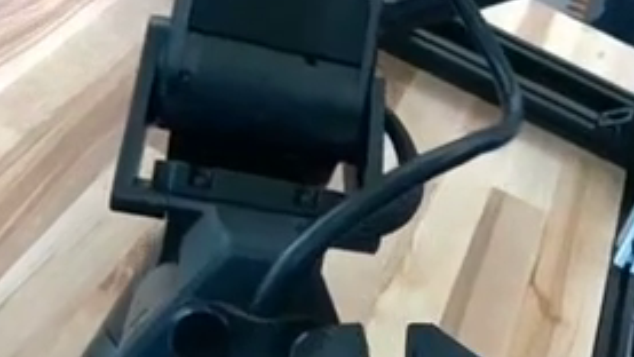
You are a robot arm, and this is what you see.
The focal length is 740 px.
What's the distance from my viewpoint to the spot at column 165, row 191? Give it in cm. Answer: 22.8
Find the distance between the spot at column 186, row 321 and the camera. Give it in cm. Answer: 17.9
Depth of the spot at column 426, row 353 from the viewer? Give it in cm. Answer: 9.3
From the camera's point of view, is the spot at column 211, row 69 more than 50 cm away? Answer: no
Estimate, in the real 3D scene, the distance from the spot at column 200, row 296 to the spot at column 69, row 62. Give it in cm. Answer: 36.3
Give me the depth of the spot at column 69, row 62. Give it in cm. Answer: 50.7
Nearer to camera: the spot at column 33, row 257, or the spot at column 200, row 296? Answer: spot at column 200, row 296
